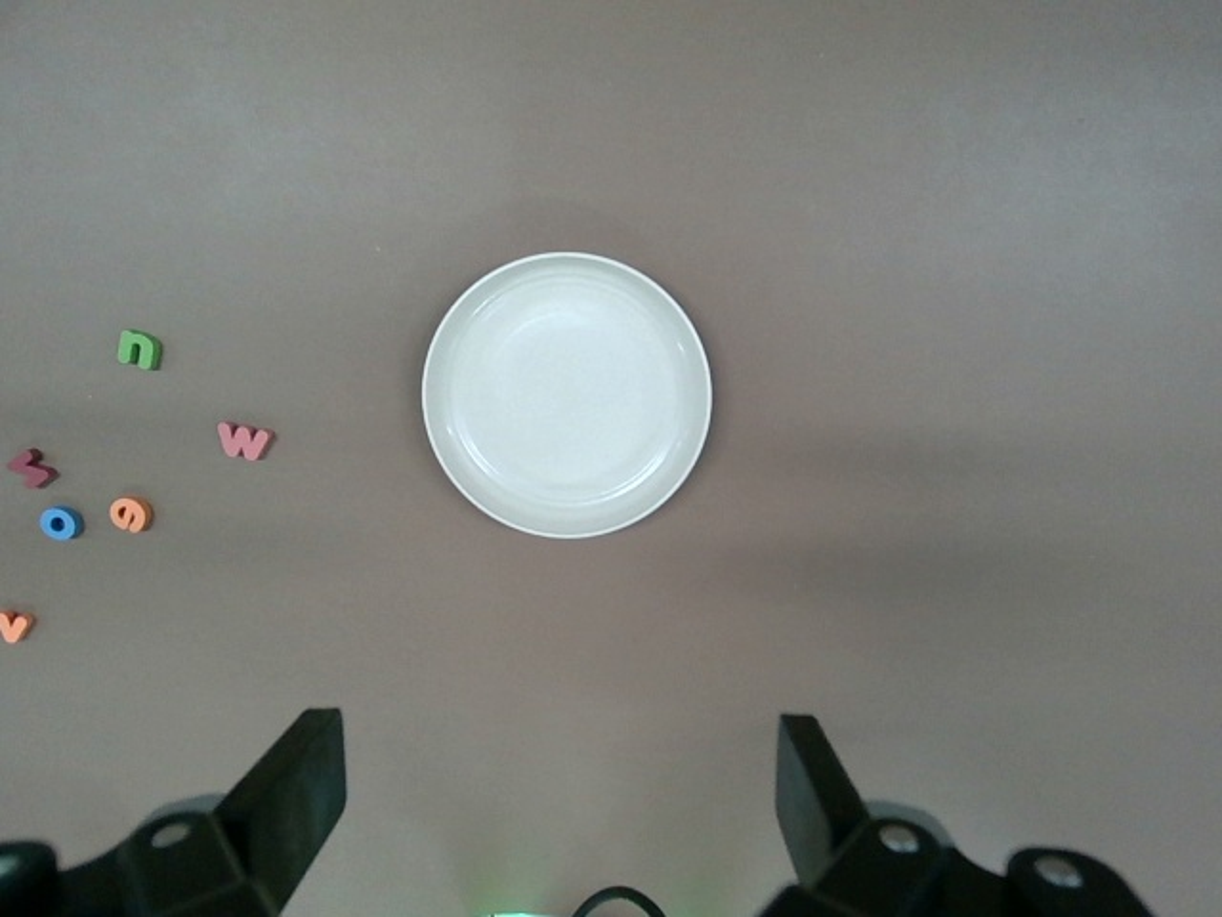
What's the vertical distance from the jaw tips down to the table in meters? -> 0.382 m
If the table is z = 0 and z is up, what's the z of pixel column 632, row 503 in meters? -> 0.016 m
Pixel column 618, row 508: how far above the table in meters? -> 0.015 m
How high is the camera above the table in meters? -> 0.526 m
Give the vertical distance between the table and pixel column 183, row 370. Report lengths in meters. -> 0.000 m
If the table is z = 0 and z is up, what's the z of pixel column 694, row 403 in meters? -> 0.019 m
